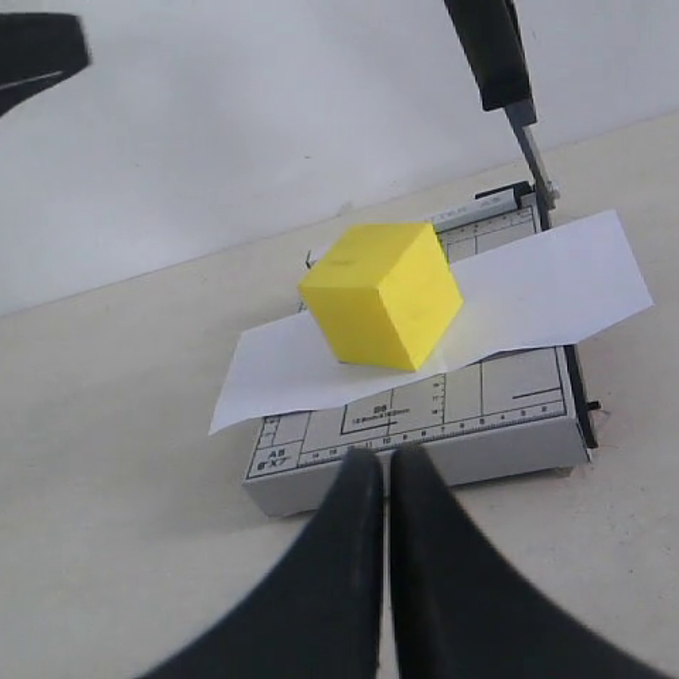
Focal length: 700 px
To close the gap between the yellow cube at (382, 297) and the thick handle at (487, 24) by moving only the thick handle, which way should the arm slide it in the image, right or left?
left
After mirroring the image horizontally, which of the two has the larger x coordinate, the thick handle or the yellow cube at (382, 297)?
the yellow cube
